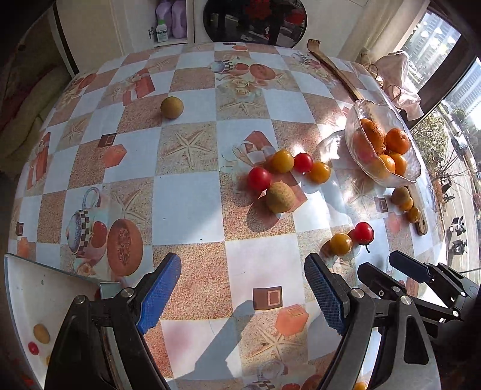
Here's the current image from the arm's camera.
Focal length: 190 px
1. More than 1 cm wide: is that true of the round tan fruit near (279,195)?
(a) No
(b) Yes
(b)
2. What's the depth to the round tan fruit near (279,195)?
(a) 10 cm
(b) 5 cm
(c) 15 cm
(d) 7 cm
(c)
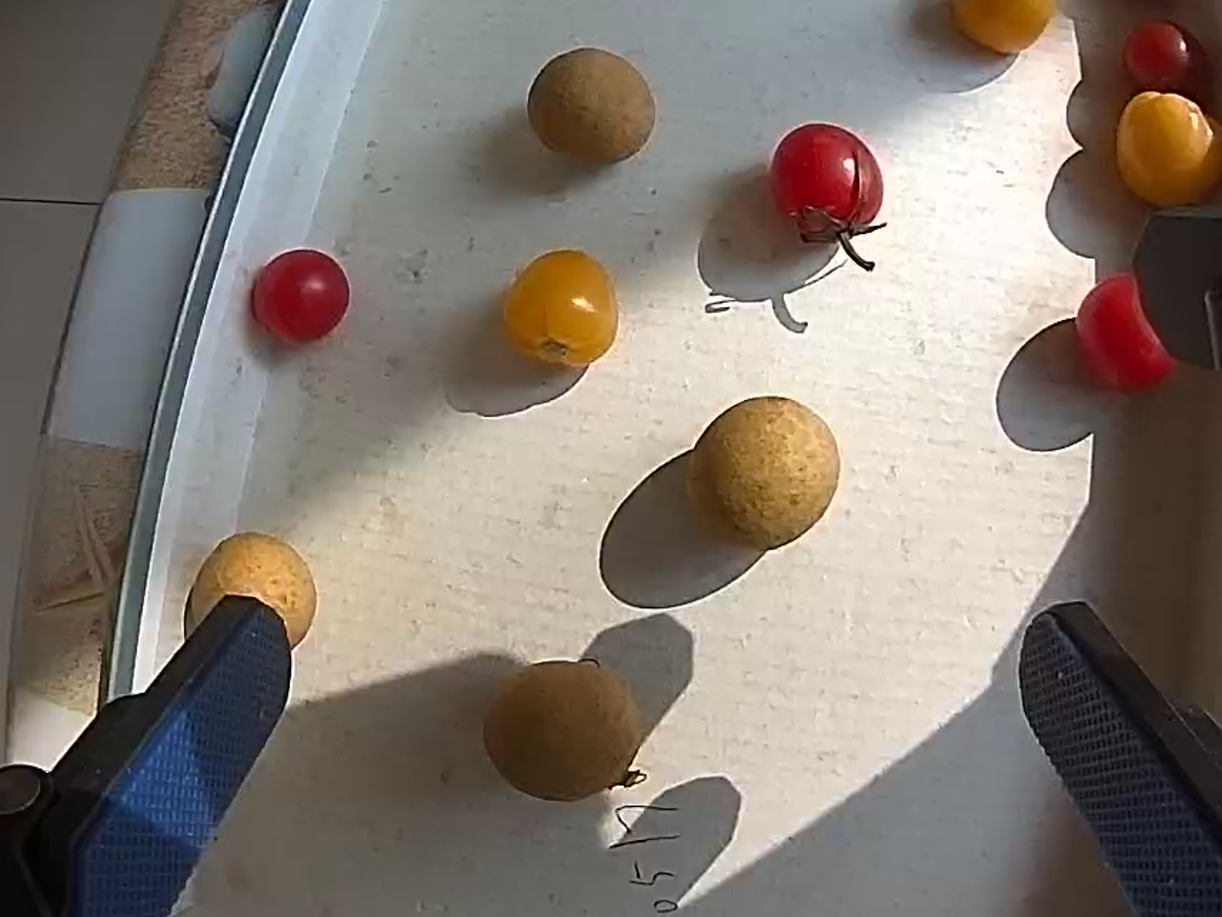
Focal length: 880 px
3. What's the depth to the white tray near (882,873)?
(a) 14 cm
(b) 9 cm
(a)
